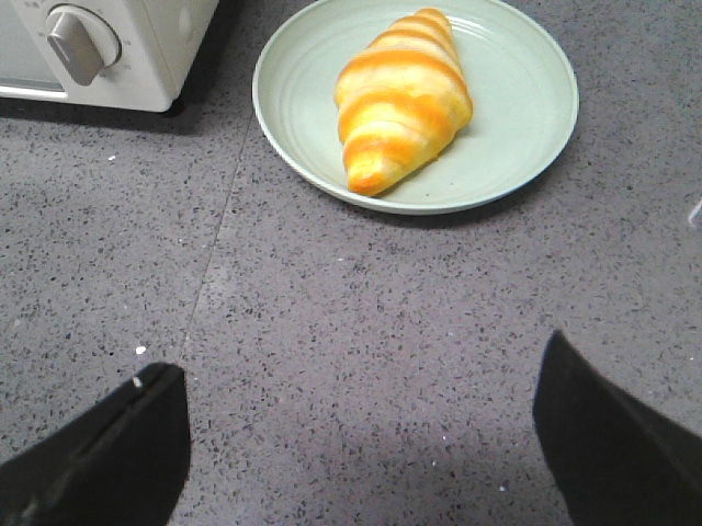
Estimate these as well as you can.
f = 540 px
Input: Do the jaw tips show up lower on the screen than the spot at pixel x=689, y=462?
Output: No.
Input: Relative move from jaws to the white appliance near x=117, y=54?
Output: The fingertips need to go 124 mm left, 67 mm up and 202 mm forward.
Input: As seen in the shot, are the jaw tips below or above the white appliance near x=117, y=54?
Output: The jaw tips appear below the white appliance near x=117, y=54 in the shot.
